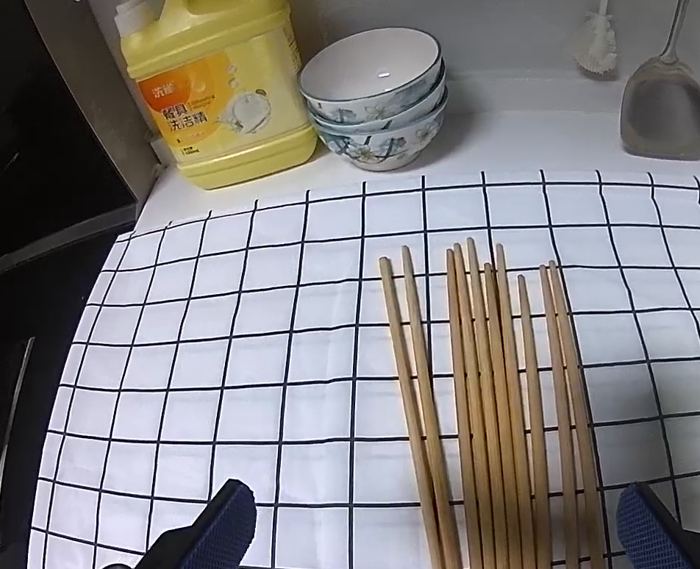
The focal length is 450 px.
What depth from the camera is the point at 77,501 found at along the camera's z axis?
259mm

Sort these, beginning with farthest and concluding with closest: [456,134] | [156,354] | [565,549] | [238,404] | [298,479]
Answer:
[456,134], [156,354], [238,404], [298,479], [565,549]

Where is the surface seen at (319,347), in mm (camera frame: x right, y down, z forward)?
(-20, 41, 296)

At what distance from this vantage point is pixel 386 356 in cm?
28.1

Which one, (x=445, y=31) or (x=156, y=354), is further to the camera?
(x=445, y=31)

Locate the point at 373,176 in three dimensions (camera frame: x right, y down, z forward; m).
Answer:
(0.018, -0.096, 0.392)

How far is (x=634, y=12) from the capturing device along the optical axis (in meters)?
0.311

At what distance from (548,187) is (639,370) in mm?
160

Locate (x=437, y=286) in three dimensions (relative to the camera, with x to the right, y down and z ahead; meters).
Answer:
(0.059, 0.001, 0.306)

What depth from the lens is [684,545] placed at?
0.194 feet

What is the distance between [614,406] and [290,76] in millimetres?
343

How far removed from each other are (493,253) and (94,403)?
12.80 inches

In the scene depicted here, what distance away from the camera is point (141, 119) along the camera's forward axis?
453 mm

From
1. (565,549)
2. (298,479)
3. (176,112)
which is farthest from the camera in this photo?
(176,112)

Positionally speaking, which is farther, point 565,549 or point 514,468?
point 514,468

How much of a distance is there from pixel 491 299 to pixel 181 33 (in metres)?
0.310

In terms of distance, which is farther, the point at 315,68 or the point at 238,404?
the point at 315,68

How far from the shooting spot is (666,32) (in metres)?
0.318

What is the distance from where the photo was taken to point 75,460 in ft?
0.914

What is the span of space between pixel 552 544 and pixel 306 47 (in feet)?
1.454

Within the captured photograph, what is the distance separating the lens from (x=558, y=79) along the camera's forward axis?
386 mm

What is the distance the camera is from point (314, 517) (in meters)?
0.229

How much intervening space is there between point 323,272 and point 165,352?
13.6cm
